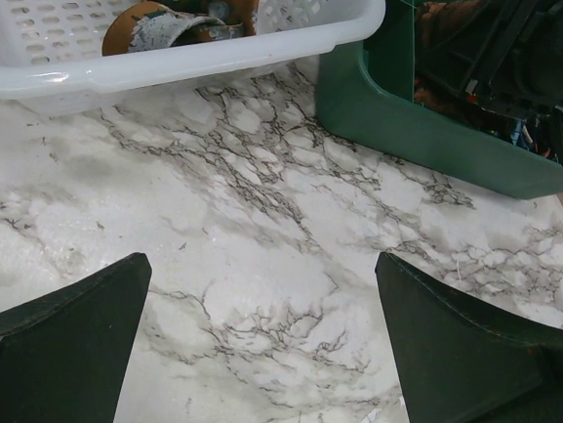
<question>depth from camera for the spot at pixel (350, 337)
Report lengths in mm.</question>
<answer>About 305 millimetres.</answer>
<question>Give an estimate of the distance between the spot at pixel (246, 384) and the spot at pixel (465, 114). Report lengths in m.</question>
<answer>About 0.272 metres.</answer>
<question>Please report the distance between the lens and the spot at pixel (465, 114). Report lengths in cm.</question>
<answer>About 31.6 centimetres.</answer>
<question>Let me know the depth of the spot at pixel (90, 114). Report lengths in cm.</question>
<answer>About 26.7 centimetres.</answer>
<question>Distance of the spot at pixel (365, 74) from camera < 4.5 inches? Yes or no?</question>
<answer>No.</answer>
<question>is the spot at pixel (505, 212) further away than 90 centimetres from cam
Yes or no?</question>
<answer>No.</answer>
